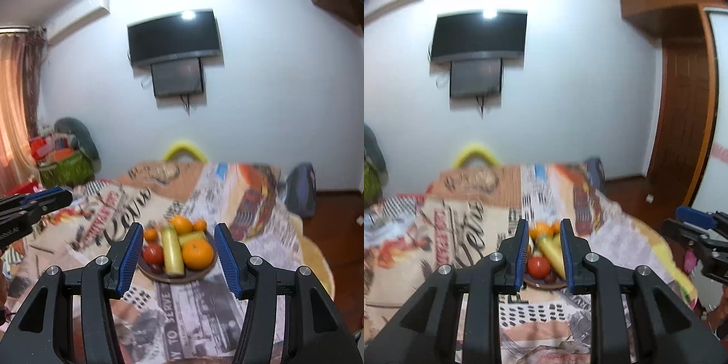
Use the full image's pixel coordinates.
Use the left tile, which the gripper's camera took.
### What's the range from the camera to the long yellow-green fruit at (172, 252)? No need to be exact. Don't use digits.
Thirty-three centimetres

### Quick check: how far is the green bag at (66, 168) from the long yellow-green fruit at (172, 252)? No need to be exact. Don't use digits.
One hundred forty-eight centimetres

### Along the viewing direction, how far away is point (248, 109)? No need to be exact. Don't use digits.
One hundred twenty-three centimetres

### In this image, is the table at (239, 196) over 42 centimetres away from the camera? Write 1 for yes and 0 for no.
1

### Give an estimate of the distance between the table at (239, 196) and the tomato at (152, 252). No need to be exact. Don't use digits.
Thirty-three centimetres

